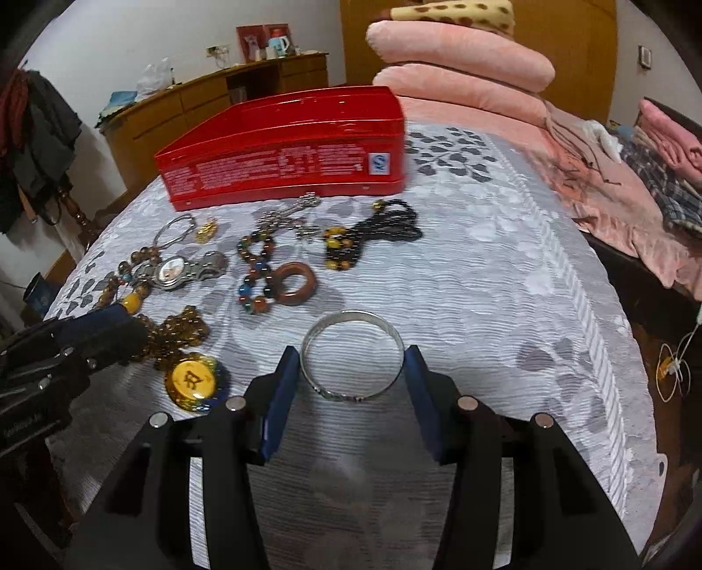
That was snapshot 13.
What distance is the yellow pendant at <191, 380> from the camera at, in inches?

4.5 inches

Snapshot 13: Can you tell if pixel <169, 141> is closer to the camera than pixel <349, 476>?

No

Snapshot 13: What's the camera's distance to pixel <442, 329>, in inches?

5.3 inches

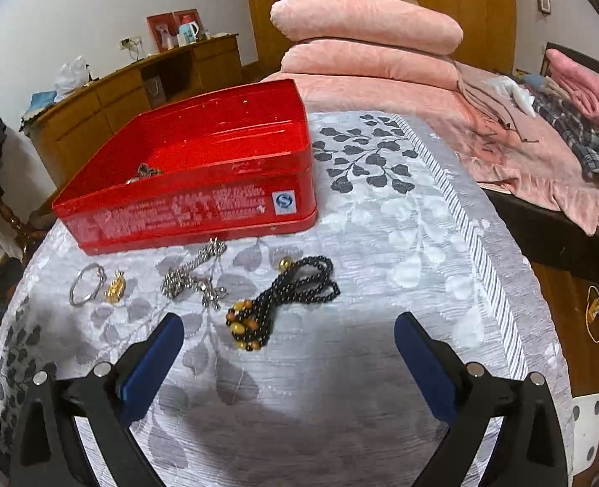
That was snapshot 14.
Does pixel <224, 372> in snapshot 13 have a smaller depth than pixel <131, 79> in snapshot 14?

Yes

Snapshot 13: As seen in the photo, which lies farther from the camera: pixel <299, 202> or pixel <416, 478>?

Pixel <299, 202>

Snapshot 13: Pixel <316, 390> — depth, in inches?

4.6 inches

